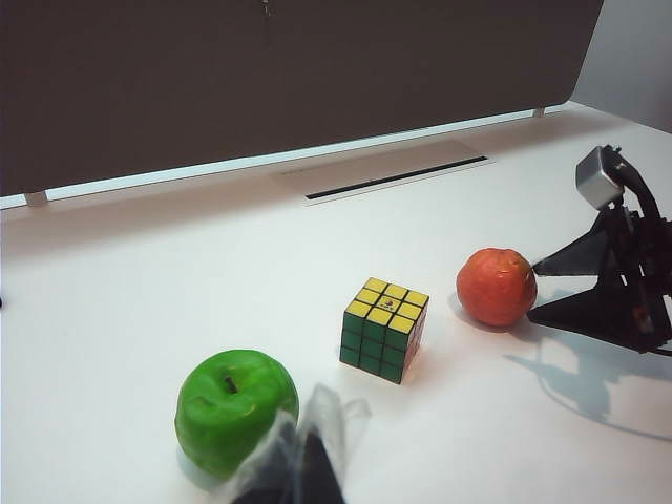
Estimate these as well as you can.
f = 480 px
1. Is it the case that the spot at (146, 124) is closer to the camera than the spot at (612, 380)?
no
2. Is it the case that the spot at (454, 328) is closer to the camera than the spot at (185, 466)?
no
3. Is it the case that the spot at (134, 72) is closer to the camera than the spot at (387, 142)?
yes
4. Estimate depth: the spot at (530, 130).
Depth: 100.5 cm.
5. Quick check: how far is the spot at (612, 380) from the spot at (146, 124)?
Close to 60.0 cm.
